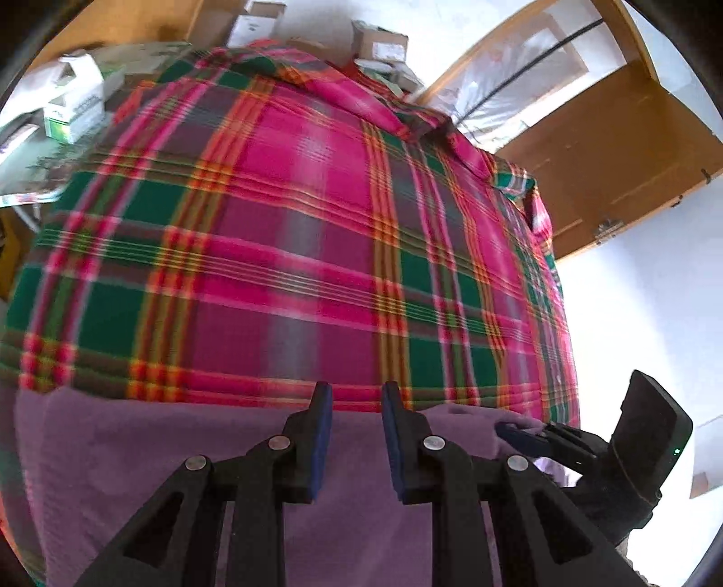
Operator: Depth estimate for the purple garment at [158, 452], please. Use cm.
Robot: about 8.3 cm
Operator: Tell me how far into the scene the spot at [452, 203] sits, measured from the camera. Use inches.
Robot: about 12.4 in
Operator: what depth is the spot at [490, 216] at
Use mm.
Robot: about 378 mm
